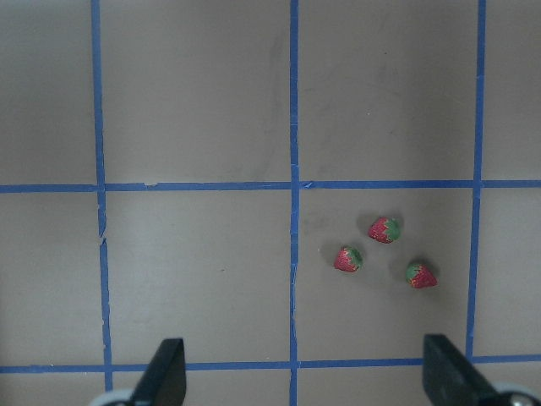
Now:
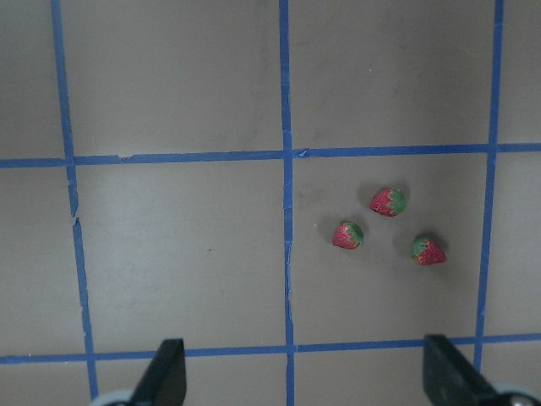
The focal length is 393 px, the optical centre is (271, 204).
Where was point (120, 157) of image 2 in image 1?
[146, 185]
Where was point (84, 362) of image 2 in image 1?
[102, 373]
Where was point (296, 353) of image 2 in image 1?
[299, 369]
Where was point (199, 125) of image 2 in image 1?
[217, 158]
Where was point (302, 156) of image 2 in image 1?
[307, 187]
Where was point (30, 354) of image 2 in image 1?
[52, 365]
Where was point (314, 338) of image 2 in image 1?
[315, 355]
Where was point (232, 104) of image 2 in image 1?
[247, 140]
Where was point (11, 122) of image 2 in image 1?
[51, 151]
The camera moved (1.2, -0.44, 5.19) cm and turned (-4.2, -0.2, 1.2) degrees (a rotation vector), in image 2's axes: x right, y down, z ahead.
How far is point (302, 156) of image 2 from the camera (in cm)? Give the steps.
Match in image 1: (307, 187)
Lens distortion: small
Corrected for the turn = (307, 187) rotated by (4.2, 0.2, -1.2) degrees = (308, 157)
Disparity in x = 308 - 302 = 6 px, too small to triangulate
Depth by eye ≈ 44.8 cm
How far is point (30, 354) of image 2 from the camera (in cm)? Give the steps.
Match in image 1: (52, 365)
Lens distortion: small
Corrected for the turn = (52, 365) rotated by (4.2, 0.2, -1.2) degrees = (63, 336)
Disparity in x = 63 - 30 = 33 px
Pixels from centre = 63 - 271 = -208 px
Depth = (focal length · move right - pixels from centre · move ahead) / disparity = (393 · 1.2 - (-208) · 5.19) / 33 = (471.6 - (-1079.52)) / 33 = 1551.12 / 33 = 47.0 cm
